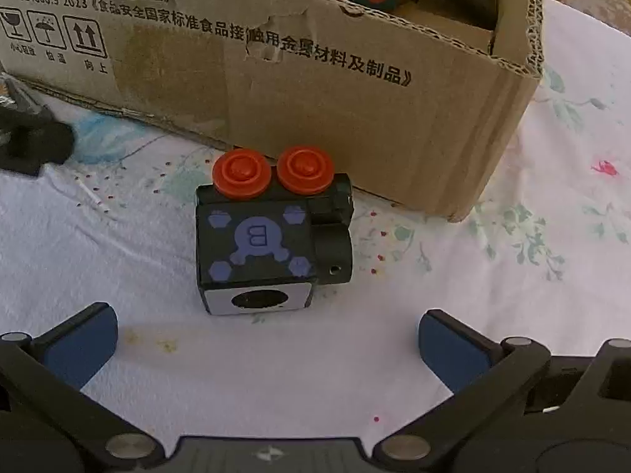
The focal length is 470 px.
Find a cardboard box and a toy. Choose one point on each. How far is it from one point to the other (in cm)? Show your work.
Cardboard box: pixel (415, 100), depth ≈ 13.2 cm
Toy: pixel (272, 229), depth ≈ 14.1 cm
Difference across the image ≈ 5.8 cm
Depth difference = 14.1 − 13.2 = 0.9 cm
Total distance = √(difference across the image² + depth difference²) = √(5.8² + 0.9²) = 5.9 cm
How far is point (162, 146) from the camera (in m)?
0.195
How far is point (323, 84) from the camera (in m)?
0.142
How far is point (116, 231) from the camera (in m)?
0.170
